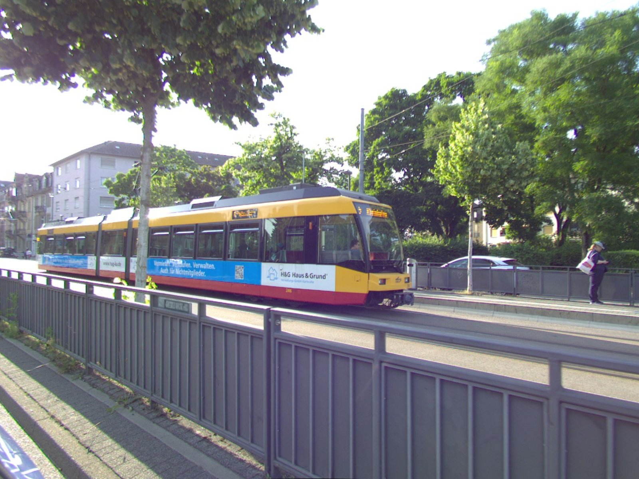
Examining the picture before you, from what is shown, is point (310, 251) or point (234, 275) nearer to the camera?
point (310, 251)

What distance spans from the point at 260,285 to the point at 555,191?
14.8 metres

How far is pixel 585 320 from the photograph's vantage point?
8789mm

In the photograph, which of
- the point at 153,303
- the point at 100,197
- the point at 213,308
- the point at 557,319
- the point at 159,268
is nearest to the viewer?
the point at 557,319

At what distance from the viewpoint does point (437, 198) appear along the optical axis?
30242 millimetres

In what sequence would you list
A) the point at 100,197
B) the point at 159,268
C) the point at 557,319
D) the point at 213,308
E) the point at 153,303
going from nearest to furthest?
1. the point at 557,319
2. the point at 153,303
3. the point at 213,308
4. the point at 159,268
5. the point at 100,197

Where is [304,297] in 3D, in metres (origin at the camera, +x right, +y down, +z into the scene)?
(-0.40, 1.50, 10.46)

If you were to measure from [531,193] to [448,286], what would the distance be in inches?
350

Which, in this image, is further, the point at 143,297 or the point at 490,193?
the point at 143,297

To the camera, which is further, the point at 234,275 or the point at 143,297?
the point at 143,297

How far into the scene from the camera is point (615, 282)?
35.3 ft

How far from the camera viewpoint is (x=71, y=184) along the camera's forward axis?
61405 mm

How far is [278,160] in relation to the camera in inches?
1226

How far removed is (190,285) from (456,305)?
8.78 meters

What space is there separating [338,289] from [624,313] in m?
6.11

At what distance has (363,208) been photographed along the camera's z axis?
9.81 metres

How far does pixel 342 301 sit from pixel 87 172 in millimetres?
60658

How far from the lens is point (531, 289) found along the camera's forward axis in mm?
12081

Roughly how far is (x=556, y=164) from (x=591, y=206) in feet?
7.80

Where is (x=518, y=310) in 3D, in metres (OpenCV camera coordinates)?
(4.80, 1.66, 9.67)

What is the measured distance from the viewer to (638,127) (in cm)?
1430

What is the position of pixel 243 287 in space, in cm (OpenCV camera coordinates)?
(-233, 142, 1211)

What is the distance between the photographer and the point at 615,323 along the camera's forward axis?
27.7ft
